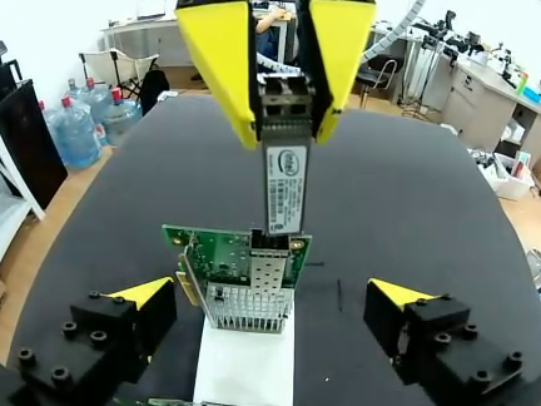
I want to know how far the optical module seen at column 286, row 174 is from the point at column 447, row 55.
approx 220.5 cm
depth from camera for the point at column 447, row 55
Somewhere near 144.2 cm.
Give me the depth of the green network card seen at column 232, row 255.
12.4 cm or so.
